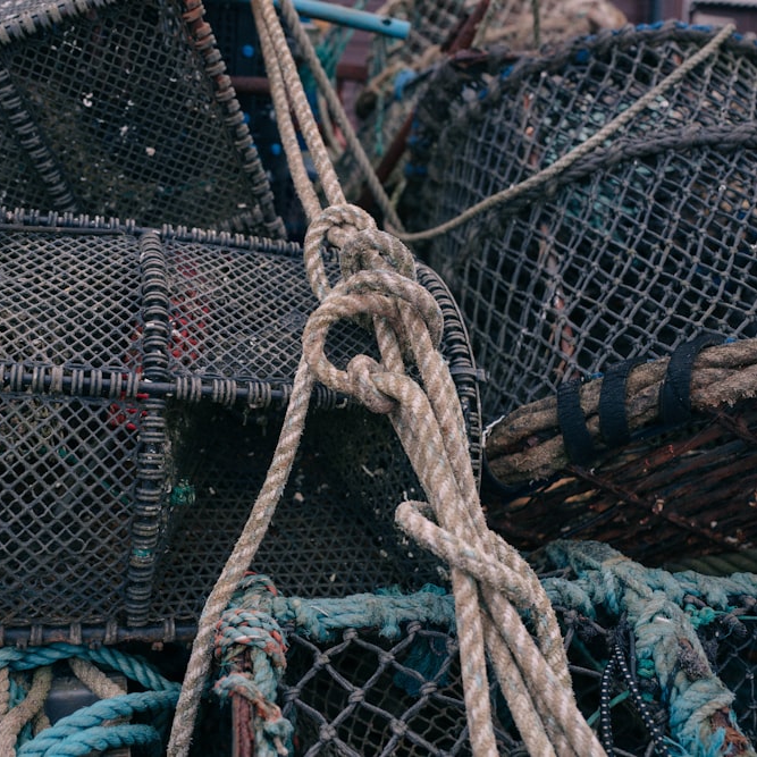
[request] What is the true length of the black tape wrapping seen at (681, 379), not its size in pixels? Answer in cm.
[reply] Looks like 7.5 centimetres.
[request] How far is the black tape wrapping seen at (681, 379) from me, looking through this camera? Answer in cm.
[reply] The depth is 107.2 centimetres.
